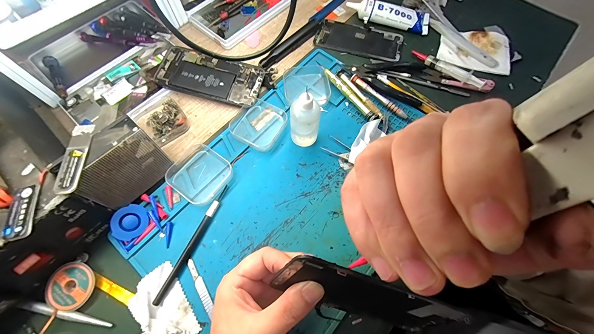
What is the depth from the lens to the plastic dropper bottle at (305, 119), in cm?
29.5
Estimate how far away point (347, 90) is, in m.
0.346
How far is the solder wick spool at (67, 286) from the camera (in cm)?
25.6
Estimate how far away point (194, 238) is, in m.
0.274
